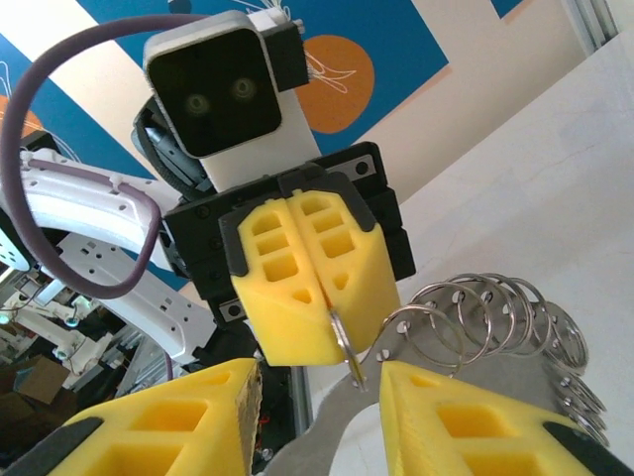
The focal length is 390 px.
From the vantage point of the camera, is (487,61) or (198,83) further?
(487,61)

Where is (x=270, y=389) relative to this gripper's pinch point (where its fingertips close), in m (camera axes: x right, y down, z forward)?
(-0.060, 0.166, 0.419)

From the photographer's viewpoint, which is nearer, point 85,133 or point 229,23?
point 229,23

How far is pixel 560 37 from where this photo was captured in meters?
0.689

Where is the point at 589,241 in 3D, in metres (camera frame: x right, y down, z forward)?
(0.280, 0.004, 0.393)

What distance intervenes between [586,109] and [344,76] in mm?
373

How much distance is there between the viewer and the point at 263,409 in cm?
50.5

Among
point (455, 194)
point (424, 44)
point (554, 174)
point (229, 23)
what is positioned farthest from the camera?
point (424, 44)

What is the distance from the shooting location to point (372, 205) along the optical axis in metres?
0.181

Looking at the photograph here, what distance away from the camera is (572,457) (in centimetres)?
5.5

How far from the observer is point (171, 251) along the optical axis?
0.307m

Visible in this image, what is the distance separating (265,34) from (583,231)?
408mm

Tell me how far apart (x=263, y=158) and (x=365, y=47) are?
1.904 ft

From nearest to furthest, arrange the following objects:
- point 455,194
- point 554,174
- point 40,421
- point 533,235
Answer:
point 533,235 < point 554,174 < point 455,194 < point 40,421

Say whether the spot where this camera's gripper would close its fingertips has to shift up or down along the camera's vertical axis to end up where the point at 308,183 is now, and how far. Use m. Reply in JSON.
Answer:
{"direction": "up", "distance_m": 0.055}

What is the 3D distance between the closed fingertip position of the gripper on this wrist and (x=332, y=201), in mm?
65

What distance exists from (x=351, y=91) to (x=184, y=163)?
0.526 m

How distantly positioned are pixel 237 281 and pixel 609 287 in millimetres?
369

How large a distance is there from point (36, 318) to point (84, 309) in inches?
5.70

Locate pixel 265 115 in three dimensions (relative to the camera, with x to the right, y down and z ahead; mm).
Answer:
(-20, -49, 157)

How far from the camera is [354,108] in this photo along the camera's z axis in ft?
2.300

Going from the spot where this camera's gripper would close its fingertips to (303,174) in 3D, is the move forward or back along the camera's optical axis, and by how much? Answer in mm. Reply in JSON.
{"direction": "forward", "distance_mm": 65}

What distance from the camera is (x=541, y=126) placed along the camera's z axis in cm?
59.3

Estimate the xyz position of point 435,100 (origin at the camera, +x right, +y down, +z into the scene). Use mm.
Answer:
(221, -252, 711)

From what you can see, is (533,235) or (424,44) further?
(424,44)

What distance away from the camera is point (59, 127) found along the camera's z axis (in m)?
0.668

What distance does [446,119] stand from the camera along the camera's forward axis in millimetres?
727
